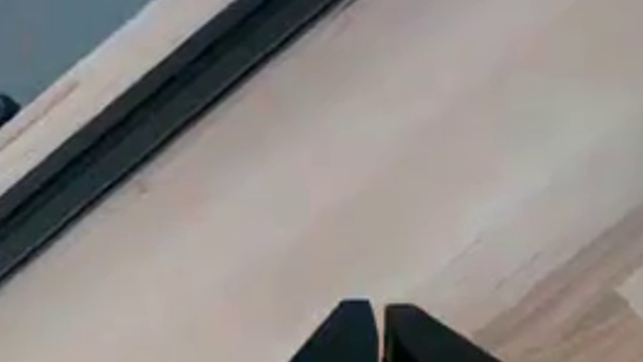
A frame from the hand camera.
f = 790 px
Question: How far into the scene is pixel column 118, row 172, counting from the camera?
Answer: approximately 0.278 meters

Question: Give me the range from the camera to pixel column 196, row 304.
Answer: approximately 0.282 meters

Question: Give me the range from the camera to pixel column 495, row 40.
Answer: approximately 0.285 meters

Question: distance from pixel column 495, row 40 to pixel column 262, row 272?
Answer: approximately 0.117 meters

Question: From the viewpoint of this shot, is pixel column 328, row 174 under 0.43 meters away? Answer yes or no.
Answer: yes

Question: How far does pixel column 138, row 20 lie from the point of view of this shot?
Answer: approximately 0.289 meters

